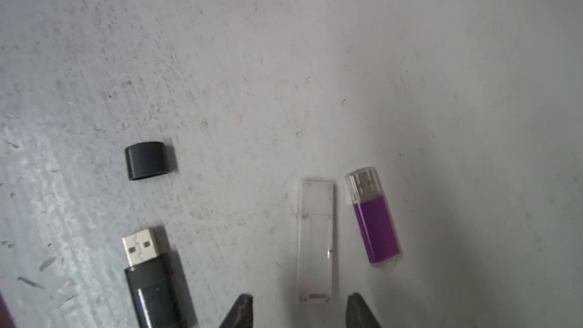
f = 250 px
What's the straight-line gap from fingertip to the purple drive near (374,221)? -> 0.061 m
